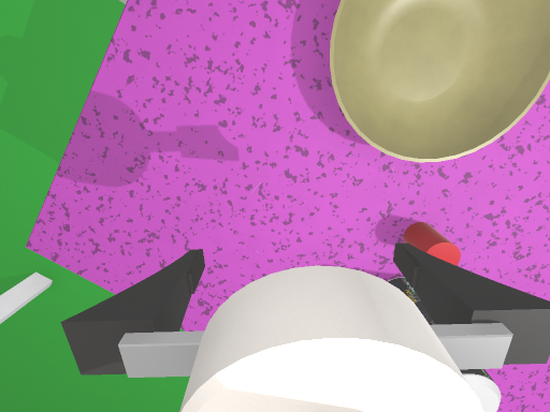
How far across, left or right, is the cylinder at (432, 243) from the jaws? Tell me briefly.
Just about 13.2 cm right.
Which side of the fingers is point (502, 264) on, and how far over? Tell me briefly.
Just about 23.9 cm right.
Is the bowl at (438, 71) inside 50 cm of the manipulator's finger tips?
yes
Across and up/down, how far is point (547, 14) from where the TCP is pointing? Tell me briefly.
That's 19.2 cm right and 13.9 cm up.
